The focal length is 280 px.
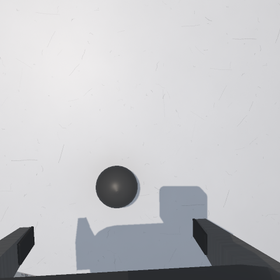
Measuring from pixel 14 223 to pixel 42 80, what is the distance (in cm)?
14.4

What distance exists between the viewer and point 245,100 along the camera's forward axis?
29.1 centimetres

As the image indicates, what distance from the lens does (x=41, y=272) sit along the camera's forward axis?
28.4 centimetres

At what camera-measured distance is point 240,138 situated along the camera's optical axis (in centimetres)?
29.4

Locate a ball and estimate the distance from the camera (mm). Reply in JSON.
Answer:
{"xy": [116, 187], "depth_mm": 244}

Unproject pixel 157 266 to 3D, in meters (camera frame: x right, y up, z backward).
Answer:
(0.019, -0.134, -0.296)

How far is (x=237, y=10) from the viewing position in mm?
282

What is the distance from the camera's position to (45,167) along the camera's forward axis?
275mm

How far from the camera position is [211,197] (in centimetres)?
29.6

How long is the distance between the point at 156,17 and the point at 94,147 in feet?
0.463

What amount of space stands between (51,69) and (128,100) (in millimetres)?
80

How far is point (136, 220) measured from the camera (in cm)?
28.9

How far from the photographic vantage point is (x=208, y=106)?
0.287 meters

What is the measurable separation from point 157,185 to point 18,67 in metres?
0.179

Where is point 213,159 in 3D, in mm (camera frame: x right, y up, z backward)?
(77, -20, -293)
